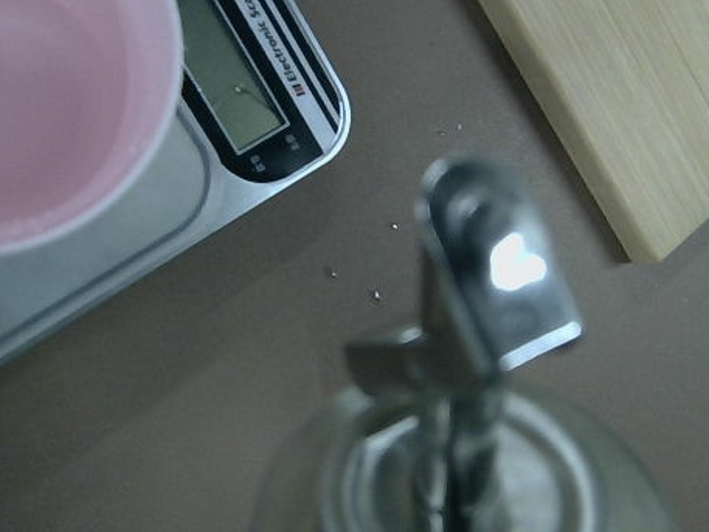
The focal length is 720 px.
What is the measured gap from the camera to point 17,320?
204 millimetres

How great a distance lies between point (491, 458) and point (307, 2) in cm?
17.9

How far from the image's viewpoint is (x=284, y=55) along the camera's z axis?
0.242m

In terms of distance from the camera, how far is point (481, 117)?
0.291 metres

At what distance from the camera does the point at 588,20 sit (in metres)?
0.288

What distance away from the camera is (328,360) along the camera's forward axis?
27.3 cm

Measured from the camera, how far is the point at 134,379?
0.822ft

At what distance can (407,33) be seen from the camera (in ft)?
0.914

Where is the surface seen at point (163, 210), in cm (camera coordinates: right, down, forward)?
(-5.7, -1.7, 21.6)

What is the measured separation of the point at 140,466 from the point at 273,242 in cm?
9.0

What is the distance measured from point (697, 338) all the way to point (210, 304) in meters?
0.224

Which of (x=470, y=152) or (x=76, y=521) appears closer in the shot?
(x=76, y=521)

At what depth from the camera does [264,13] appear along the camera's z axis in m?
0.239

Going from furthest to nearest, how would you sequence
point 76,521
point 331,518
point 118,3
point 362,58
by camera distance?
point 362,58, point 76,521, point 331,518, point 118,3

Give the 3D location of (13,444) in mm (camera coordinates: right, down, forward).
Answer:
(-111, 58, 239)

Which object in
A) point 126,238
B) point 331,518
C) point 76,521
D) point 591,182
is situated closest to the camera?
point 331,518

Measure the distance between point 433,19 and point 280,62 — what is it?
0.249 ft

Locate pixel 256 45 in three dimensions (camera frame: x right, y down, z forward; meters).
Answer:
(-0.033, -0.074, 0.239)

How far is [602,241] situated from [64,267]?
0.720 feet

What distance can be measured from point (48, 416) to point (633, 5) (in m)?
0.275

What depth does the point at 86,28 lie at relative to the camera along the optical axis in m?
0.180

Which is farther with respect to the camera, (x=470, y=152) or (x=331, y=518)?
(x=470, y=152)

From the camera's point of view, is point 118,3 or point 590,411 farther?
point 590,411
